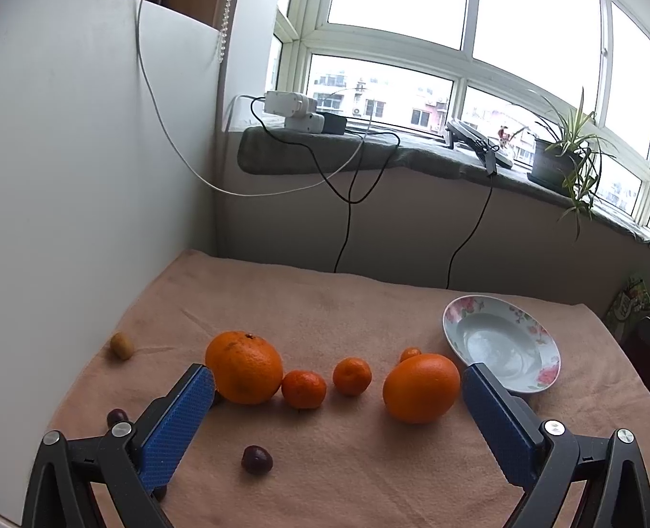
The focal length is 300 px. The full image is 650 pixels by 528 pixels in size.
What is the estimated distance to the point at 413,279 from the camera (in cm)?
61.4

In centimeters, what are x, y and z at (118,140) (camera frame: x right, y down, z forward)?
(-22.9, -13.9, 24.6)

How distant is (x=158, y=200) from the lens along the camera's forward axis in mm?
365

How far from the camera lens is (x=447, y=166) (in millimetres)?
506

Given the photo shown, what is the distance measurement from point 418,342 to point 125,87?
18.23 inches

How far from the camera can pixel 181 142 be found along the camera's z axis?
39.2cm

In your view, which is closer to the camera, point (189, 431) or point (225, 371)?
point (189, 431)

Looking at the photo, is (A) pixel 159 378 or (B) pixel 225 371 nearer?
(B) pixel 225 371

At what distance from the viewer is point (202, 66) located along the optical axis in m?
0.376

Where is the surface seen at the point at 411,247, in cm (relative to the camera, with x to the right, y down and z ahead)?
(17.5, -3.5, 58.0)

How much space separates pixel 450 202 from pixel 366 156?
0.187m

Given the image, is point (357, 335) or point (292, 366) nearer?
point (292, 366)

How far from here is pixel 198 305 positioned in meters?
0.361

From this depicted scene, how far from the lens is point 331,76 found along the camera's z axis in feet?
3.688

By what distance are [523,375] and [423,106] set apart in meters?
1.240

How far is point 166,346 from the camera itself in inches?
11.51

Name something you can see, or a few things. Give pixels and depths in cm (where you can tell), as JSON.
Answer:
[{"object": "tiny orange fruit", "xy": [410, 353]}, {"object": "flowered bowl", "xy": [502, 343], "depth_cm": 34.6}, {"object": "smooth orange", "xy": [422, 388], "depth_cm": 22.2}, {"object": "large rough-skinned orange", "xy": [244, 367], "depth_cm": 22.6}, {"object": "pink towel", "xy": [345, 489], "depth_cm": 18.3}, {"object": "yellowish small fruit", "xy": [121, 346], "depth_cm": 25.7}]
